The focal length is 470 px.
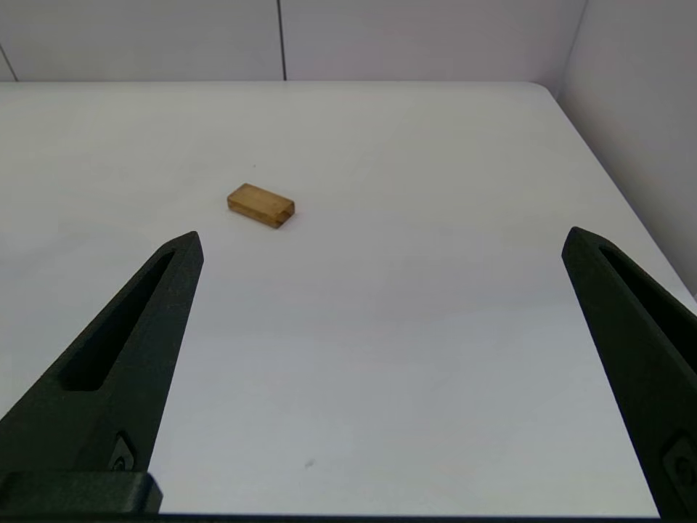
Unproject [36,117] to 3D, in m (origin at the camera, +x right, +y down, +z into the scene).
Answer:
(-0.410, -0.189, 0.603)

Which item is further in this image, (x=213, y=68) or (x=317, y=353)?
(x=213, y=68)

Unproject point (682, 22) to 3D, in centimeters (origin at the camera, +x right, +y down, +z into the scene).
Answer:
(31.0, -22.2, 44.2)

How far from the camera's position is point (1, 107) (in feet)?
2.05

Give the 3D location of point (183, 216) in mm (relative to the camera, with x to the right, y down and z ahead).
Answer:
(-158, -43, 445)

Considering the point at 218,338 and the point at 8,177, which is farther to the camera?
the point at 8,177

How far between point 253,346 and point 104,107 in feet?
1.54

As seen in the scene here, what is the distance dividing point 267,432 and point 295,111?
0.45m

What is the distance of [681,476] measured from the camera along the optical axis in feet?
0.26

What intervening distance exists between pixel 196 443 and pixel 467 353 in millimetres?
189

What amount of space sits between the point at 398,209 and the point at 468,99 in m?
0.28

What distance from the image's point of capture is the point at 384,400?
0.995 feet

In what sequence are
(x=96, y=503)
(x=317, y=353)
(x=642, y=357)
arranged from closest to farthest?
(x=96, y=503) → (x=642, y=357) → (x=317, y=353)

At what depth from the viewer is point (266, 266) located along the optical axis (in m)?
0.40

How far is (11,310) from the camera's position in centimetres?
35.7

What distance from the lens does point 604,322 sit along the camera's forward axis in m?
0.10

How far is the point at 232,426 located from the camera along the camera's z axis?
289 millimetres

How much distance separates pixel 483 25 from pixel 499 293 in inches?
16.98

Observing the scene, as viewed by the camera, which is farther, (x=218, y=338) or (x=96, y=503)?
(x=218, y=338)

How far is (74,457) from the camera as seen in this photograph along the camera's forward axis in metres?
0.06

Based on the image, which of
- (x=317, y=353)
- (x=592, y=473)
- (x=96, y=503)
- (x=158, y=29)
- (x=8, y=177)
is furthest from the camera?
(x=158, y=29)

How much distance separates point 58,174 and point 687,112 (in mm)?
631

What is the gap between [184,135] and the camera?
563 mm
